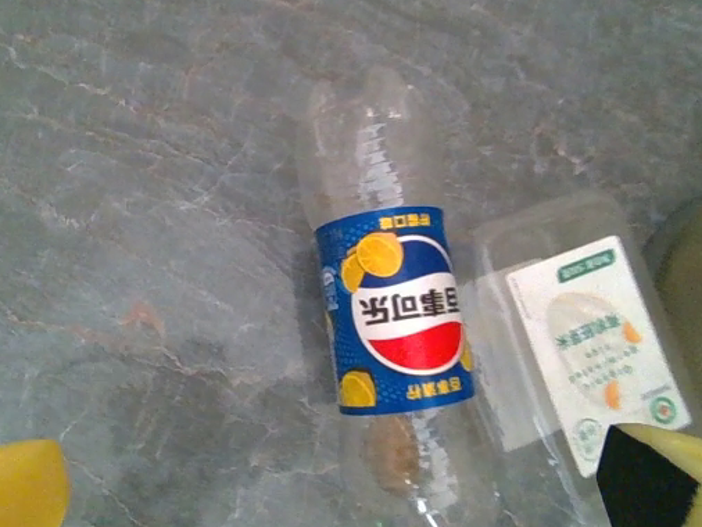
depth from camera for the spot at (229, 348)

It's about 0.244m away.

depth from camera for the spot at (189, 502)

It's about 0.229m away.

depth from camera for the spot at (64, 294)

It's about 0.229m away.

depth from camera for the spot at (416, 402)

It's about 0.203m away.

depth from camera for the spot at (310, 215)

It's about 0.246m away.

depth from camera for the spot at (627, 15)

It's about 0.344m away.

